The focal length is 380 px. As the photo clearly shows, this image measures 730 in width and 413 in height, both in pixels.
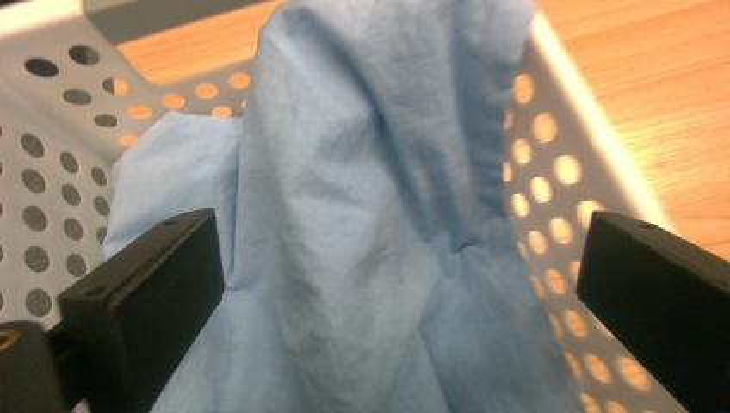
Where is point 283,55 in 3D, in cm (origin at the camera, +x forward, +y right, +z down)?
(12.3, -2.7, -5.0)

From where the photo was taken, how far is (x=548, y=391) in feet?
0.41

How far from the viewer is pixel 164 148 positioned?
0.462 feet

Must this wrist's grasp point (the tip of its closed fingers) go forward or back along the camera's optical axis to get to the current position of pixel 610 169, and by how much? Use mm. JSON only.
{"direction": "back", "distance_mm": 23}

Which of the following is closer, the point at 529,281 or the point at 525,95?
the point at 525,95

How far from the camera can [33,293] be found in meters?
0.11

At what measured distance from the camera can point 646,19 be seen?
0.19 m

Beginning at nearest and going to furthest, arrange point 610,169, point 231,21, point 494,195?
point 610,169, point 494,195, point 231,21

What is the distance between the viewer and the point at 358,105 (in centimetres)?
11.9

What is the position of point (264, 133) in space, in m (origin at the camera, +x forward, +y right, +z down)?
(0.121, -0.033, -0.024)

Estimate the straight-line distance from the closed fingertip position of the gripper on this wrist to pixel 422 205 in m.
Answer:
0.02

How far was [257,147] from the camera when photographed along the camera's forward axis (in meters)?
0.13

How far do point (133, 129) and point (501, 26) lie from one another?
0.15 m

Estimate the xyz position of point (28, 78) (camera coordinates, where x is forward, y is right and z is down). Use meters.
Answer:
(0.124, -0.112, -0.043)

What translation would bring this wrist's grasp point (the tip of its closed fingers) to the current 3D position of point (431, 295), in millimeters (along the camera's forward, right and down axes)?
(23, 15, 25)

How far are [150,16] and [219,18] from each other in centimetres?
9.8

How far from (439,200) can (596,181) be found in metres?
0.05

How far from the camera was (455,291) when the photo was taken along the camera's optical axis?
0.14 m

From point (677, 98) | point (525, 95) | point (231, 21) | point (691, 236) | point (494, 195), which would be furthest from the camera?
point (231, 21)

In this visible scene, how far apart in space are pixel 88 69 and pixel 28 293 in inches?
2.99

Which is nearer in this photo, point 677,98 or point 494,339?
point 494,339

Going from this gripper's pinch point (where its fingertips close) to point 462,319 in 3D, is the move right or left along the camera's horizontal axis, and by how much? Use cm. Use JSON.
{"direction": "right", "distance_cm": 2.6}

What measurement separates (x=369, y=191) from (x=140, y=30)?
93mm

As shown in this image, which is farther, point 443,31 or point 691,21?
point 691,21

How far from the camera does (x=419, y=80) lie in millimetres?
113

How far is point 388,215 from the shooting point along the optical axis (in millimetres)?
125

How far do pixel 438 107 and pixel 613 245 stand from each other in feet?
0.21
